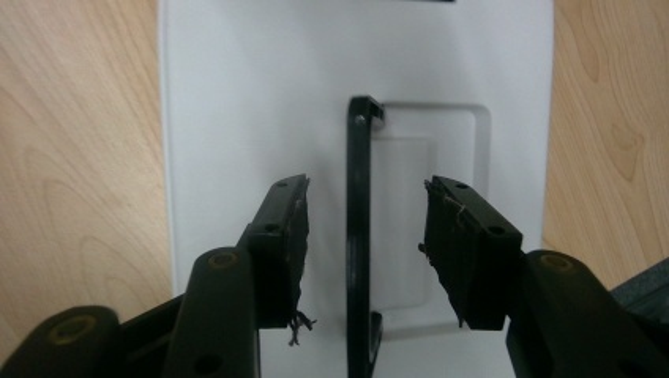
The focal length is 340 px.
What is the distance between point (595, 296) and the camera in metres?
0.06

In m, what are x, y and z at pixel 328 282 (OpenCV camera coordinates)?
(-0.002, 0.044, 0.160)

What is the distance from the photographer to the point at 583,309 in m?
0.06

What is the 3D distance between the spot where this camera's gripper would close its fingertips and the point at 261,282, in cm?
4.6

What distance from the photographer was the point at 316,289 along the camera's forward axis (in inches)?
6.27

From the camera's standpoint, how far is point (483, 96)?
15.8 cm

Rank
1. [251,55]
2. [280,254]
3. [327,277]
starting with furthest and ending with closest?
[327,277]
[251,55]
[280,254]

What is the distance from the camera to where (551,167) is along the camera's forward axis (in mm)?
203

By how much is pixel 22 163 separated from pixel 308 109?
0.13 metres

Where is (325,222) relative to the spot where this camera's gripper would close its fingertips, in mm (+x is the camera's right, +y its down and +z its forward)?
(-12, 9, 41)

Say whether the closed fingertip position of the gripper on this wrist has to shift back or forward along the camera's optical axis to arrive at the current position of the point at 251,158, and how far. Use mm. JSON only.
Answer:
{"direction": "forward", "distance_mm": 32}

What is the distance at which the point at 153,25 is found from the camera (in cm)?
15.3

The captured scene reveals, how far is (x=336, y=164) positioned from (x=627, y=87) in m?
0.19

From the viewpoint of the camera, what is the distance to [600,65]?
0.658 feet

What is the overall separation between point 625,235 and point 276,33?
245 mm

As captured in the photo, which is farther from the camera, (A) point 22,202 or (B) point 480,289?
(A) point 22,202

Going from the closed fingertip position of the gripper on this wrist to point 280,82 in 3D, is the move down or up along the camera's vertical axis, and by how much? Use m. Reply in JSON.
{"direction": "up", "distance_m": 0.051}

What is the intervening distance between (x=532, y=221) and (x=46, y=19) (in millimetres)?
245

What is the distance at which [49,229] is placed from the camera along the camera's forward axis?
0.15 metres

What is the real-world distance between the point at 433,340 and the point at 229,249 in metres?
0.14

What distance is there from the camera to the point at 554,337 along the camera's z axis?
54 millimetres

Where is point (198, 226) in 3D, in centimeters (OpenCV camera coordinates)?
(-5.9, 1.6, 14.9)

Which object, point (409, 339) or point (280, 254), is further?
point (409, 339)

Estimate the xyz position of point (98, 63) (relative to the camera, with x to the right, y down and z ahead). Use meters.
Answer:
(-0.105, -0.056, 0.151)

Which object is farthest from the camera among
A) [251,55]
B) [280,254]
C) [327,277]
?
[327,277]

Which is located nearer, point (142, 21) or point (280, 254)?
point (280, 254)
